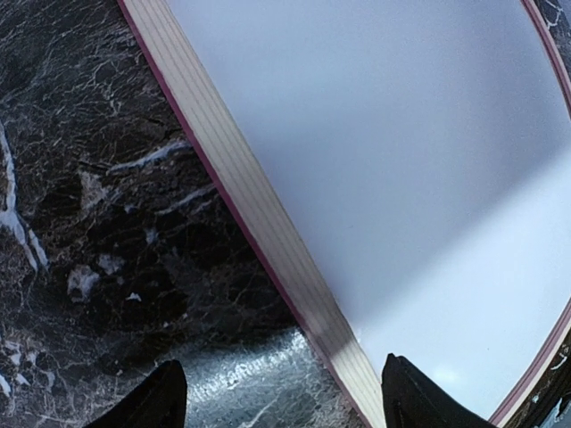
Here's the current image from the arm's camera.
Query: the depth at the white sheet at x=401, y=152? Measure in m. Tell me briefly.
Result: The estimated depth of the white sheet at x=401, y=152 from the camera is 0.136 m.
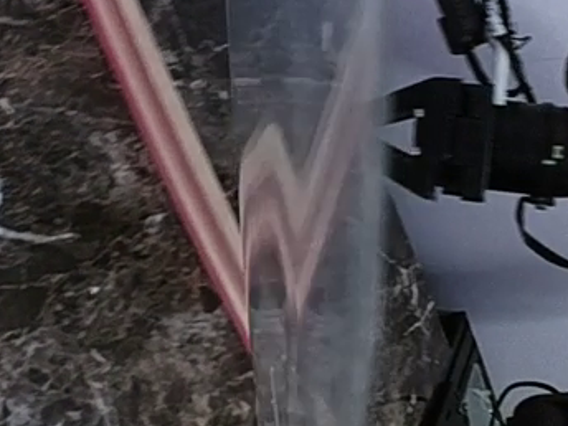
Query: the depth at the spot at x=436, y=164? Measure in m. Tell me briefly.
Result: The estimated depth of the spot at x=436, y=164 from the camera is 0.301 m.
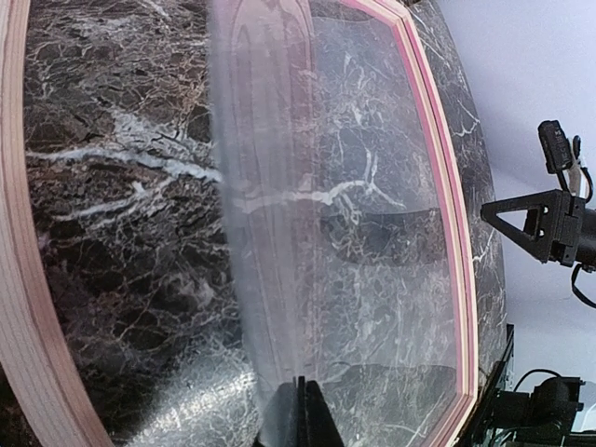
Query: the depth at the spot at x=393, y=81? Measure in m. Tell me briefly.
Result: The estimated depth of the spot at x=393, y=81 from the camera is 0.243 m.
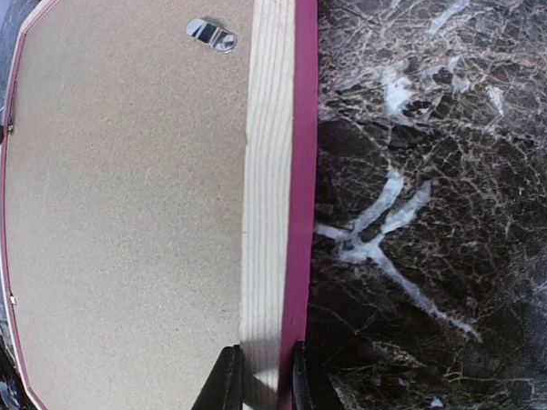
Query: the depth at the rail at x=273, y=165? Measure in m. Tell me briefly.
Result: The estimated depth of the rail at x=273, y=165 from the camera is 0.082 m.
